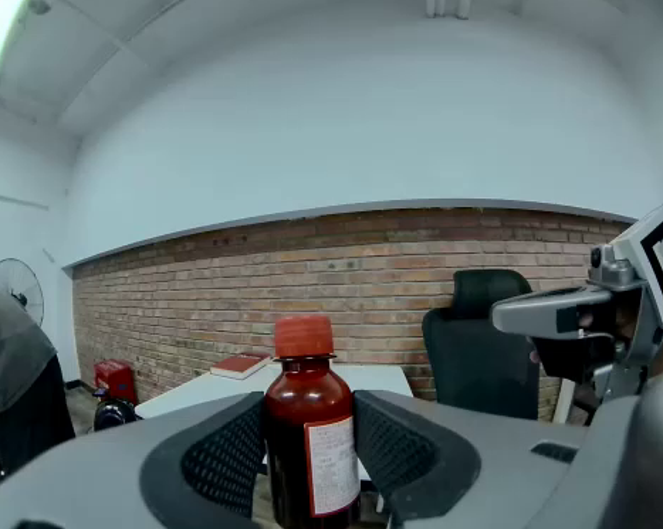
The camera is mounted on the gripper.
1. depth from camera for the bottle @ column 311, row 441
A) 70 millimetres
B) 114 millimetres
A)
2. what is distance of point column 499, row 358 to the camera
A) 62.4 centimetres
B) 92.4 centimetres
A)
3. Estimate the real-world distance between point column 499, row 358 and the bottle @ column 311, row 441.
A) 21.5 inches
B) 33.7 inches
B)
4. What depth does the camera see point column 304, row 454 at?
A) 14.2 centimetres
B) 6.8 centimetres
B)
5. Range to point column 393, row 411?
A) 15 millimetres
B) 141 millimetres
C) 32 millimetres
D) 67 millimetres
D)
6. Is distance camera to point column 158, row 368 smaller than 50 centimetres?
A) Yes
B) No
B)
